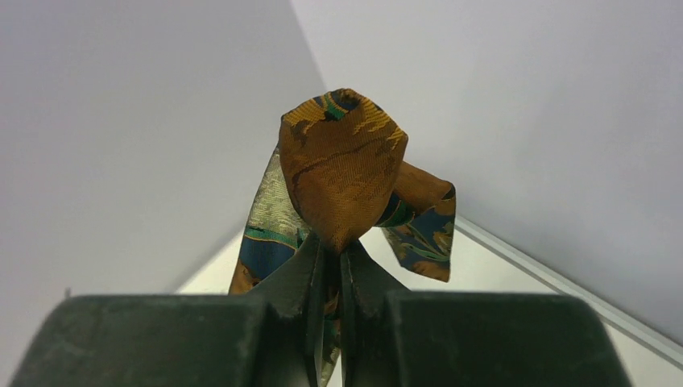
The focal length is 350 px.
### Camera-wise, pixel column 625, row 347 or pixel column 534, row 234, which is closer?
pixel column 625, row 347

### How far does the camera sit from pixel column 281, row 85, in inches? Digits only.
22.9

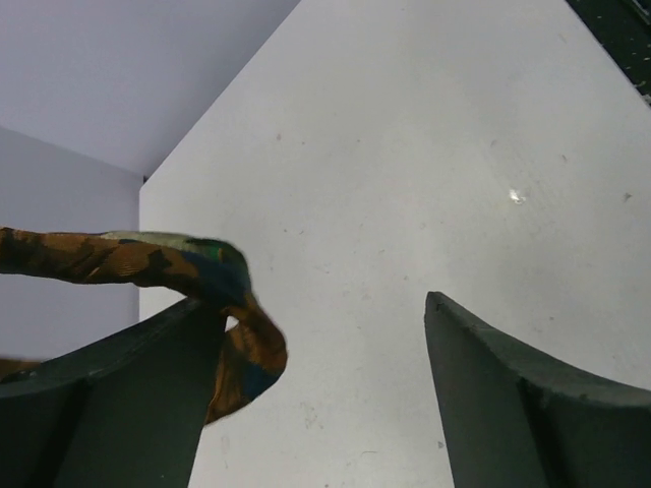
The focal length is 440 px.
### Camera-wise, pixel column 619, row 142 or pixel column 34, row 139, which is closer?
pixel column 619, row 142

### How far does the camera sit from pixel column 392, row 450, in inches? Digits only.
13.6

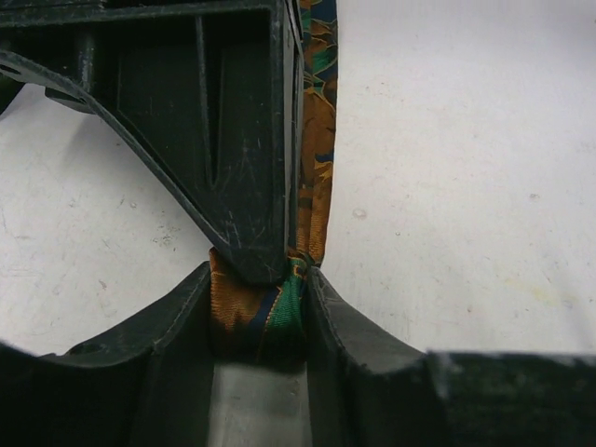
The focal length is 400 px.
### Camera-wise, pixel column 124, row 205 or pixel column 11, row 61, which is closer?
pixel column 11, row 61

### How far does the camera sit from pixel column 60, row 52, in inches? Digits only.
4.9

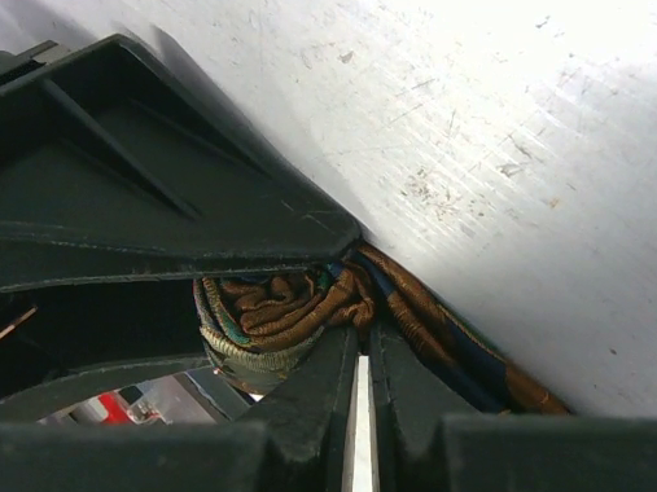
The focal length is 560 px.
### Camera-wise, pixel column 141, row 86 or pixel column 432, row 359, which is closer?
pixel column 432, row 359

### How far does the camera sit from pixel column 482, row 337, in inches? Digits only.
4.9

